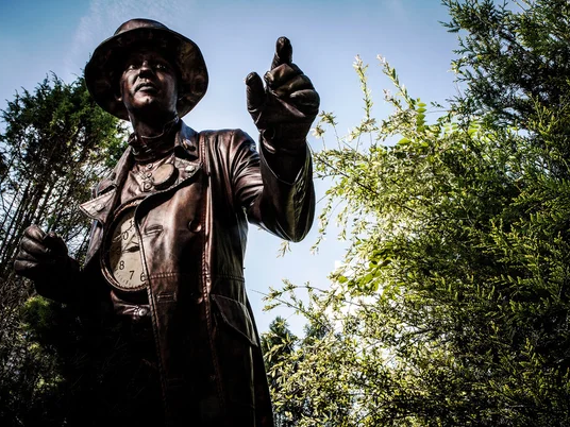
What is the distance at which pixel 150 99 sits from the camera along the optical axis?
2218 mm

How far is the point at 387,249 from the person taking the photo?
528cm

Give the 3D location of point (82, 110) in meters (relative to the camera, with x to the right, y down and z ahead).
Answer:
(-4.73, -2.40, 11.51)

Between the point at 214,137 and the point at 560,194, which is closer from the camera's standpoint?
the point at 214,137

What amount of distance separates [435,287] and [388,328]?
2.57 feet

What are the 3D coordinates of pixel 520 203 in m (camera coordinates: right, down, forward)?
(1.57, -0.07, 3.31)

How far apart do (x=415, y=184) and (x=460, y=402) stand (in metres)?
2.10

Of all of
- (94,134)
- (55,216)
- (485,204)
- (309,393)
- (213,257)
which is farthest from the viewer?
(94,134)

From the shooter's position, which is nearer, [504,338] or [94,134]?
[504,338]

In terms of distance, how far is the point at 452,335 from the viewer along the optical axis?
4289 millimetres

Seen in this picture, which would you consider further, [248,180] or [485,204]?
[485,204]

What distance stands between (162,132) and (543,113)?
284cm

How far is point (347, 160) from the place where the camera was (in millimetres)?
5887

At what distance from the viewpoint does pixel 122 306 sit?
1.95 meters

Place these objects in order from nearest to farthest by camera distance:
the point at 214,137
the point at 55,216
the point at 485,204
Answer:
the point at 214,137
the point at 485,204
the point at 55,216

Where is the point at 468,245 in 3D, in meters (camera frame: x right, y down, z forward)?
(1.57, 0.28, 4.24)

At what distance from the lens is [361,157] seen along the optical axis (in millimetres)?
5725

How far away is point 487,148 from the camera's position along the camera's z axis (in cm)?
442

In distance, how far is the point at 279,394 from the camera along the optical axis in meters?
5.28

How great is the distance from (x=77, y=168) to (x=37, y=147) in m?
0.98

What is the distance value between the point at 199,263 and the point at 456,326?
291cm

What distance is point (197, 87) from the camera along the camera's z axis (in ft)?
8.40

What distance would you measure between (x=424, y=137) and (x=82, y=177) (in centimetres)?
809
